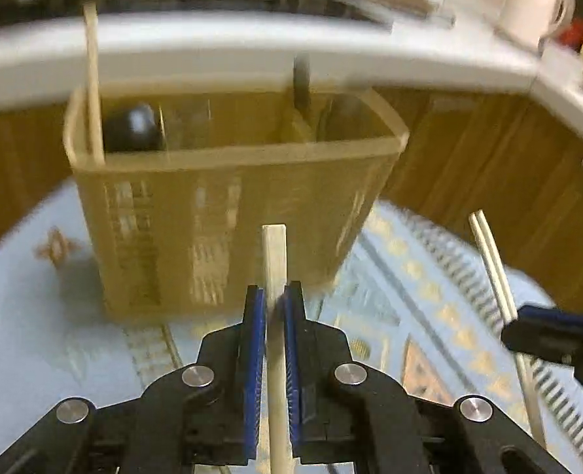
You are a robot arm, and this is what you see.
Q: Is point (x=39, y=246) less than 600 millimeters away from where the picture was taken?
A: Yes
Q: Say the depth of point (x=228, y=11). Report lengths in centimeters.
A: 45 centimeters
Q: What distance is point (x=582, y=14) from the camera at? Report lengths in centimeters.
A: 97 centimeters
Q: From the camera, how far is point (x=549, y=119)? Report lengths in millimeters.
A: 706 millimeters
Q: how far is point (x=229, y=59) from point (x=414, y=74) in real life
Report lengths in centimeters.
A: 29 centimeters
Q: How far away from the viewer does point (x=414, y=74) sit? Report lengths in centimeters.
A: 54 centimeters
